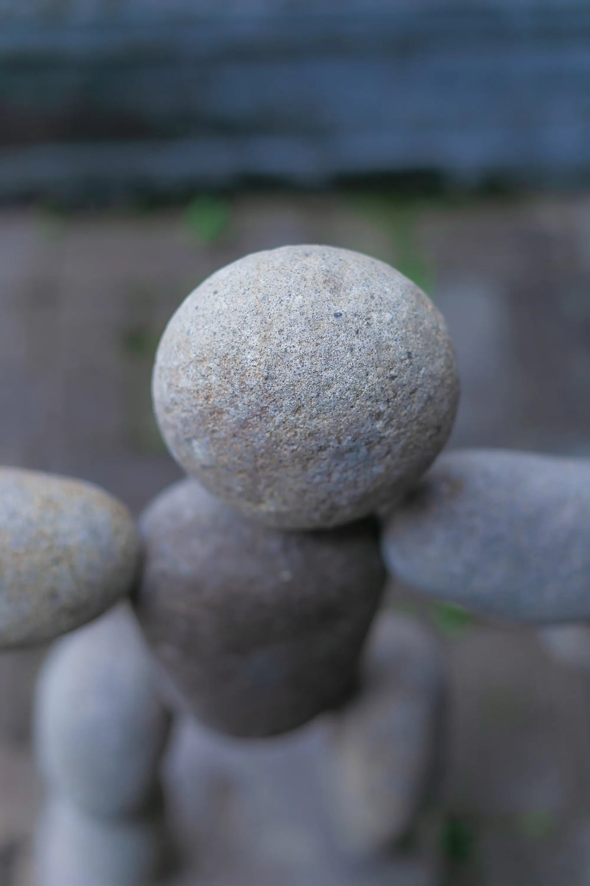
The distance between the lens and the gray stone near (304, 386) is 37.3 centimeters.
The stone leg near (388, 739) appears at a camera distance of 54.5 centimeters.
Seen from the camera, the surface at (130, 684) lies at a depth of 54.1 centimeters.
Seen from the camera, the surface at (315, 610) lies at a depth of 45.4 centimeters.
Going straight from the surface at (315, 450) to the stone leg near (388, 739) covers 20.7 centimeters.
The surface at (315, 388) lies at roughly 37.3 centimeters from the camera.
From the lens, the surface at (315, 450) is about 38.3 centimeters away.
